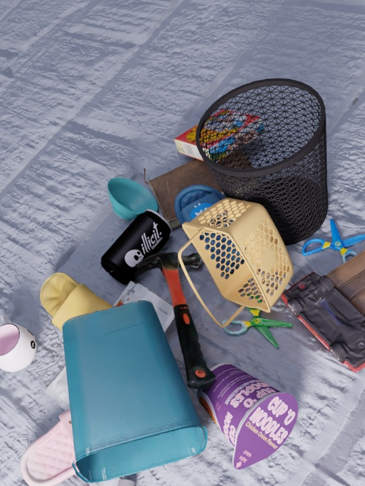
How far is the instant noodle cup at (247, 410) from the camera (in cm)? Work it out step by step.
Edges: (220, 364), (269, 456)
Physical size across the view: about 16.2 cm
Size in the image = sqrt((269 - 220)^2 + (456 - 364)^2) = 104 px
Focal length: about 620 px
Depth = focal length * physical size / size in the image = 620 * 16.2 / 104 = 96.6 cm
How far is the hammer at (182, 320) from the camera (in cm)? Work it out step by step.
Edges: (173, 252), (190, 388)
Physical size across the view: about 23.8 cm
Size in the image = sqrt((190 - 173)^2 + (388 - 252)^2) = 137 px
Depth = focal length * physical size / size in the image = 620 * 23.8 / 137 = 107.7 cm
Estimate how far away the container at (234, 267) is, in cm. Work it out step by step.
Edges: (215, 203), (267, 312)
Physical size across the view: about 20.7 cm
Size in the image = sqrt((267 - 215)^2 + (312 - 203)^2) = 121 px
Depth = focal length * physical size / size in the image = 620 * 20.7 / 121 = 106.1 cm
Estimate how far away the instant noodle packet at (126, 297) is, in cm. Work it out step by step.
Edges: (157, 295), (66, 409)
Physical size across the view: about 27.0 cm
Size in the image = sqrt((157 - 66)^2 + (409 - 295)^2) = 146 px
Depth = focal length * physical size / size in the image = 620 * 27.0 / 146 = 114.7 cm
